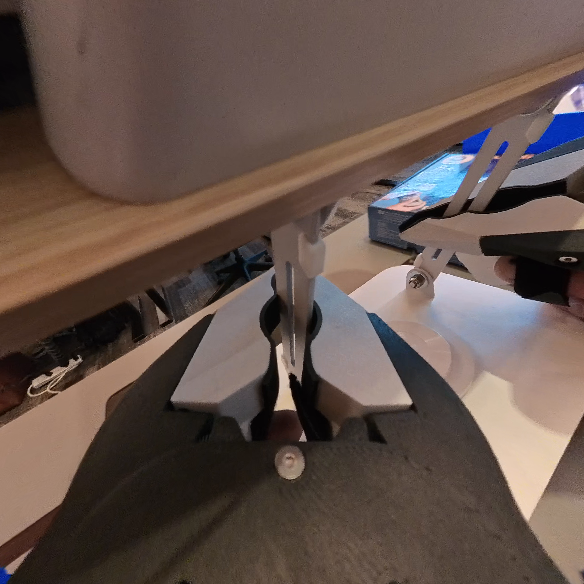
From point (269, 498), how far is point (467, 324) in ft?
0.70

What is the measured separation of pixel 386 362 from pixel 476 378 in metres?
0.14

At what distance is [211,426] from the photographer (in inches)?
2.33

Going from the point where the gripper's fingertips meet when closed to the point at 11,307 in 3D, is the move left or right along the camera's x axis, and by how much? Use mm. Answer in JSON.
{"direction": "left", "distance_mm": 36}

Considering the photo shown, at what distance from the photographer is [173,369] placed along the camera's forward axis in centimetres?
7.3

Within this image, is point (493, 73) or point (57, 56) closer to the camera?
point (57, 56)

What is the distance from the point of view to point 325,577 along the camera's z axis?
3.7cm

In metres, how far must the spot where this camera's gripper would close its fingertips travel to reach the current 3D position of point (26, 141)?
0.12

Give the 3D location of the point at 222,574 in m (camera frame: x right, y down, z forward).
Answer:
(-0.010, 0.042, 0.037)

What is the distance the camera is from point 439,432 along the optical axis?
58 mm

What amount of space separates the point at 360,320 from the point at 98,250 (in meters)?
0.08

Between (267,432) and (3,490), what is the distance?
11.62 inches

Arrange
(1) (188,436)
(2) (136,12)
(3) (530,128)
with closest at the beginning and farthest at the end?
(2) (136,12)
(1) (188,436)
(3) (530,128)

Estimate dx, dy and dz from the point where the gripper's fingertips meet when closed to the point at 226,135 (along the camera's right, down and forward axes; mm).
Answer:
(-11, -10, -112)

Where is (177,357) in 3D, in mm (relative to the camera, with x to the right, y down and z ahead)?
(-36, 20, 77)

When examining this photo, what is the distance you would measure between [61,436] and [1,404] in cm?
180.0

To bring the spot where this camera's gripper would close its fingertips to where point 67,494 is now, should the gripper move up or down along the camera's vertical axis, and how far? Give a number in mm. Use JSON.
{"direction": "down", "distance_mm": 55}

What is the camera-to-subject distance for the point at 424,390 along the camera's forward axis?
67 mm

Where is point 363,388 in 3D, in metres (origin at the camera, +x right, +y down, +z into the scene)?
(0.020, 0.027, 0.068)

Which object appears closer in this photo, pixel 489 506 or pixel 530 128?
pixel 489 506

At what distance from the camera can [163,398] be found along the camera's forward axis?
0.07 meters

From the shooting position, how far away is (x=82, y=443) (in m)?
0.26

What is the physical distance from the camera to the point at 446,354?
0.590 feet

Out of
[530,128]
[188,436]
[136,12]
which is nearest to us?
[136,12]

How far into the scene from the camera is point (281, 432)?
0.18m

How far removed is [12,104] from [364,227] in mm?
448
